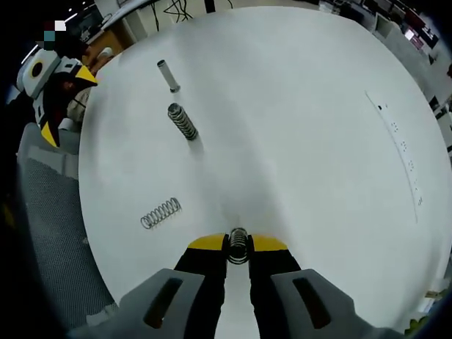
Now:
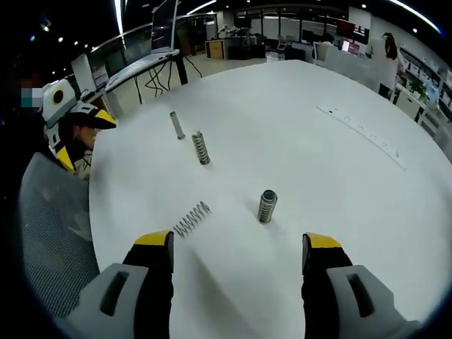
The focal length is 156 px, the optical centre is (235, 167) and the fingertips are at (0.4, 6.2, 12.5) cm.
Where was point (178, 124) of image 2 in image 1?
[170, 75]
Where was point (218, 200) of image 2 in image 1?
[191, 196]
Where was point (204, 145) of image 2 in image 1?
[188, 122]
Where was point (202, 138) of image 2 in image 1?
[183, 114]
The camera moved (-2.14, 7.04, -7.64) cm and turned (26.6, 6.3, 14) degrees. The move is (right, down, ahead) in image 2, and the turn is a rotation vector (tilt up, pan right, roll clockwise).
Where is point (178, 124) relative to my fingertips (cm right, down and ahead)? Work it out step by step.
In image 1: (170, 75)
Lens distortion: too large to triangulate
Depth by eye ≈ 26.8 cm
Right of the camera ≈ -10.5 cm
Down from the camera ≈ -8.1 cm
Offset = (right, down, depth) - fingertips = (-10.5, -8.1, 26.8) - (0.4, 6.2, 12.5) = (-10.9, -14.3, 14.3) cm
Between the fingers? no
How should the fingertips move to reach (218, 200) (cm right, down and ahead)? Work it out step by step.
In image 1: (191, 196)
Lens distortion: small
With the camera's turn undone = (191, 196) rotated by (-26.6, -6.3, -14) degrees = (179, 305)
Shift in y = 305 - 200 = 105 px
Pixels from centre = 305 - 167 = 138 px
Depth = (focal length · move down - pixels from centre · move ahead) / shift = (156 · 7.04 - 138 · (-7.64)) / 105 = (1098.24 - (-1054.32)) / 105 = 2152.56 / 105 = 20.5 cm
Right of the camera = (x - centre x) · depth / focal length = (218 - 235) · 20.5 / 156 = -2.2 cm
Down from the camera = (y - centre y) · depth / focal length = (200 - 167) · 20.5 / 156 = 4.3 cm
Offset = (right, down, depth) - fingertips = (-2.2, 4.3, 20.5) - (0.4, 6.2, 12.5) = (-2.6, -1.9, 8.0) cm
Between the fingers? no
